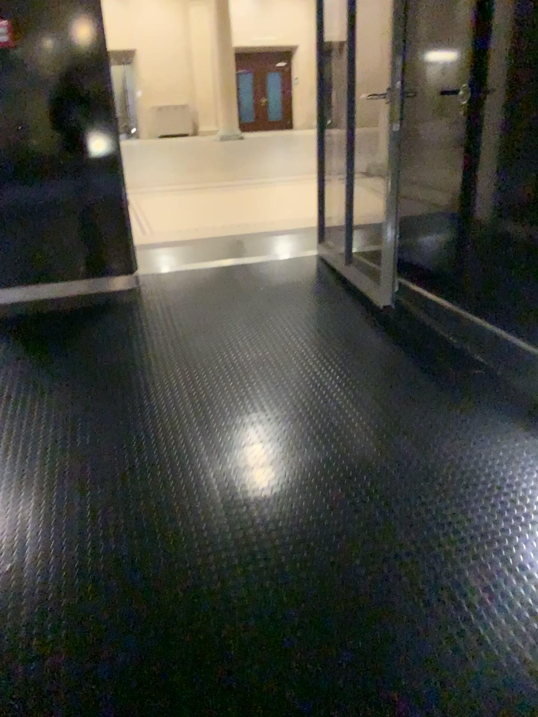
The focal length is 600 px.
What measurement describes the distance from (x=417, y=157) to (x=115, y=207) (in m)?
1.83

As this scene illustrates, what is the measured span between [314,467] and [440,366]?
0.97m

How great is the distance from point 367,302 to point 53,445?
1.98 metres

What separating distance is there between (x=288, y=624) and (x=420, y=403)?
1.22 metres

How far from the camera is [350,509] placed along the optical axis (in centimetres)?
191

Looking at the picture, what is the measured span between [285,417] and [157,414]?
53 centimetres

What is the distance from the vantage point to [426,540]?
5.82 ft

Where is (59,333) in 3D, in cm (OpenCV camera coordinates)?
(-111, -9, 317)

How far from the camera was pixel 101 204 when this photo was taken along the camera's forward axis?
11.8 feet

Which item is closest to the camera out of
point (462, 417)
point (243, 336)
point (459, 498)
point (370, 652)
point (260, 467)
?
point (370, 652)

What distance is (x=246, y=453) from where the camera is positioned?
221 cm

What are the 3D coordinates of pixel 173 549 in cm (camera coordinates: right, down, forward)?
(-28, 59, 177)

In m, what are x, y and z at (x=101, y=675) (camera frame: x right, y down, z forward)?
(-0.40, 0.78, 1.43)

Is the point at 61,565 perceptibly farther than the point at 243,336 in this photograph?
No

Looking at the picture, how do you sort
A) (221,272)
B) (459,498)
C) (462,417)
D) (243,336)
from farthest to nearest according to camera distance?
(221,272)
(243,336)
(462,417)
(459,498)

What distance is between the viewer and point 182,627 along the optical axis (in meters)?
1.51

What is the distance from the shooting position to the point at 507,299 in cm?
267

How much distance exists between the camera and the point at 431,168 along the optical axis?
113 inches

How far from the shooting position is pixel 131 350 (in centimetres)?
295

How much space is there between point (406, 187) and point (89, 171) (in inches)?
71.6

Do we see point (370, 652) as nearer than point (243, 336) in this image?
Yes

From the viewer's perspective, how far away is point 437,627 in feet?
4.95

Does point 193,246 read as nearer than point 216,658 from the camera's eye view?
No
